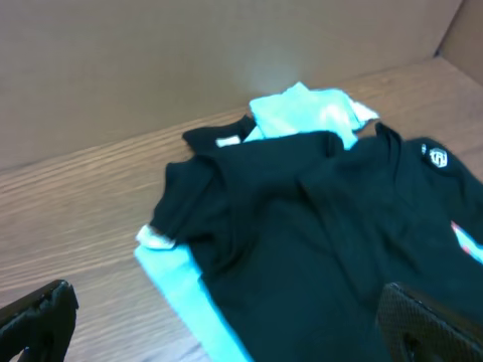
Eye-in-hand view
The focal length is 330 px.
distance gripper fingertips→the black fabric at pixel x=311, y=221? Tell me briefly.
20.7 cm away.
